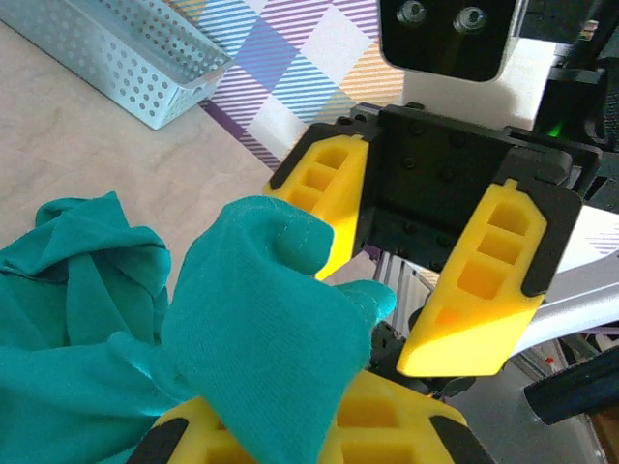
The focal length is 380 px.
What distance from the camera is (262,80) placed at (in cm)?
67.5

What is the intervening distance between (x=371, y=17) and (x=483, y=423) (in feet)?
2.084

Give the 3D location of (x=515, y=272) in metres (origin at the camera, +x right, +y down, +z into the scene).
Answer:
(0.057, 0.010, 0.102)

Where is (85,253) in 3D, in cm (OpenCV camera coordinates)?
(-15.5, 1.5, 26.8)

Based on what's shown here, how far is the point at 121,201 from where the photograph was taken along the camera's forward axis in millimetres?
412

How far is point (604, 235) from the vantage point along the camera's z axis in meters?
0.619

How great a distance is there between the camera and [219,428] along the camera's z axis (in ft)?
0.199

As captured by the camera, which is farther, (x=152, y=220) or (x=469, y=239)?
(x=152, y=220)

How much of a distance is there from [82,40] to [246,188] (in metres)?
0.276

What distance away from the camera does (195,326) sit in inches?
2.55

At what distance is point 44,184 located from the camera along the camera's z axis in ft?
1.200

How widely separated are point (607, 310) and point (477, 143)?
1.058ft

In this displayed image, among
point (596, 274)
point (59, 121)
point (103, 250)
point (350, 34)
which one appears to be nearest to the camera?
point (103, 250)

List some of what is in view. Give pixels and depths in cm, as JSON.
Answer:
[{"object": "t-shirt", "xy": [261, 329], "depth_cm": 6.2}]

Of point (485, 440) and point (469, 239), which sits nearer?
point (469, 239)

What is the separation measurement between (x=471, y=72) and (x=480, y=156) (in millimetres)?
30

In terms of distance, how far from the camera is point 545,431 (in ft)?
2.141

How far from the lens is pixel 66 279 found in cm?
27.5
